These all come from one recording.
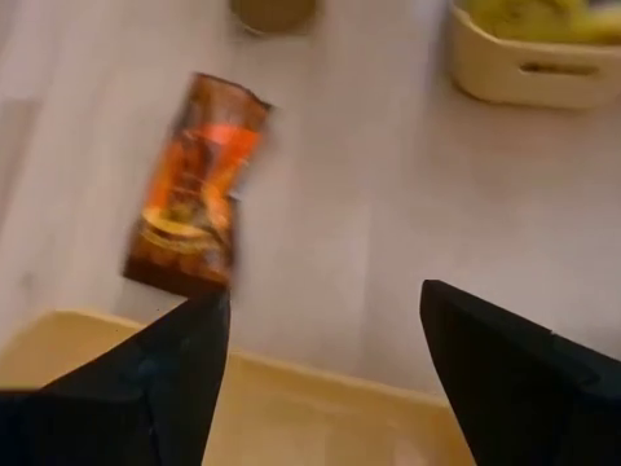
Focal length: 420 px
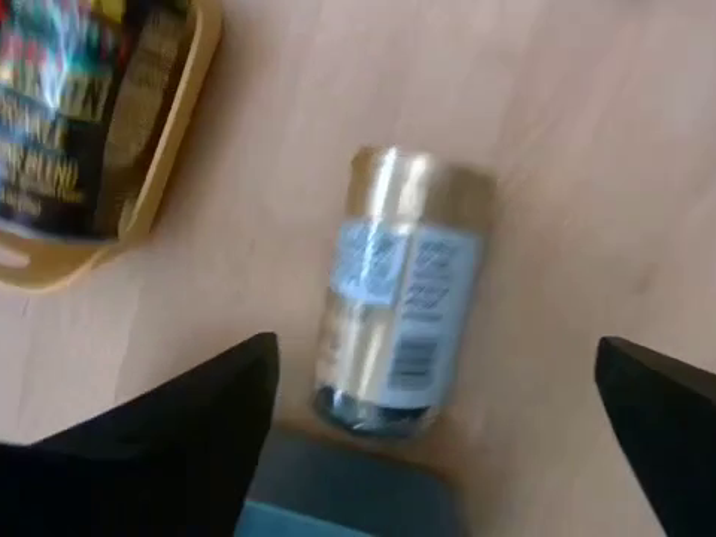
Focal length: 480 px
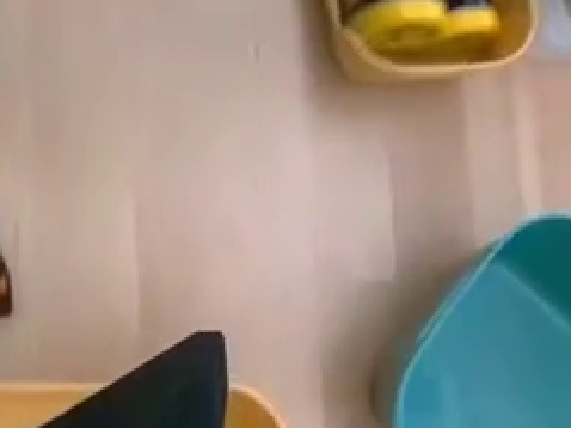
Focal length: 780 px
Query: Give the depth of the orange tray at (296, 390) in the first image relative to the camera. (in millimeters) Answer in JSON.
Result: {"result_mm": 216}
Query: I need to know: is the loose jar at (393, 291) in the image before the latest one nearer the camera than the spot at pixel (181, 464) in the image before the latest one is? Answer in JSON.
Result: {"result": false}
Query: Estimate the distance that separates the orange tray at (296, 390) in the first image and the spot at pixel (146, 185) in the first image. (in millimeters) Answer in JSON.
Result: {"result_mm": 153}
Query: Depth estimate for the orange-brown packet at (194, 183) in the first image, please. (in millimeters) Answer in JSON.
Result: {"result_mm": 229}
